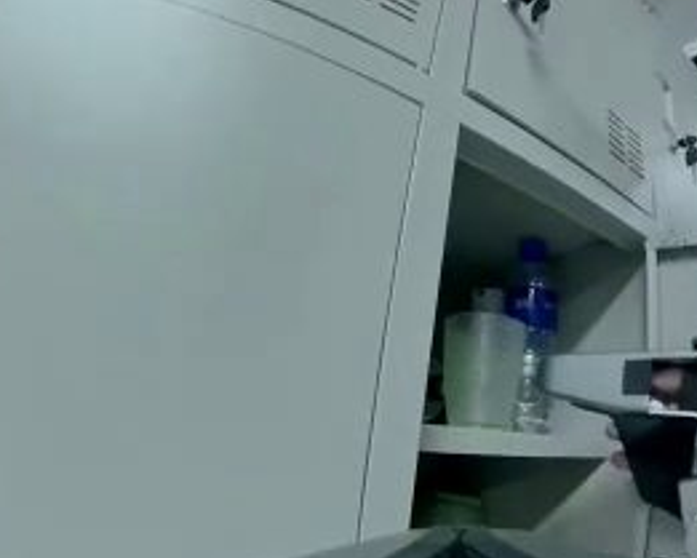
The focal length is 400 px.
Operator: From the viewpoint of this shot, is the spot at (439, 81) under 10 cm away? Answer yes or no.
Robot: No
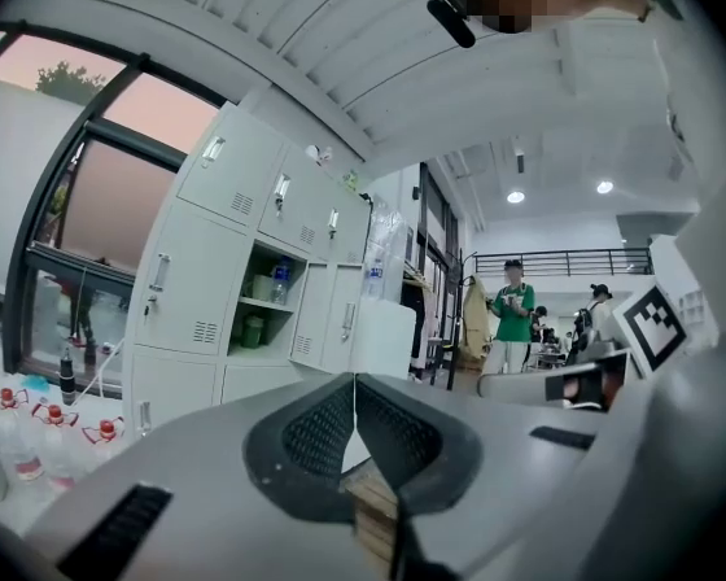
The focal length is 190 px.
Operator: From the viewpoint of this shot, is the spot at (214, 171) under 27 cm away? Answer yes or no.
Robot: No
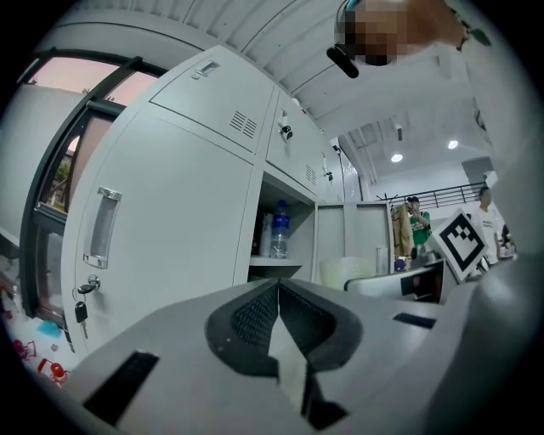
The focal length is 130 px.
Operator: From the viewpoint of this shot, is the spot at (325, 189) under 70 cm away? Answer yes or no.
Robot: Yes
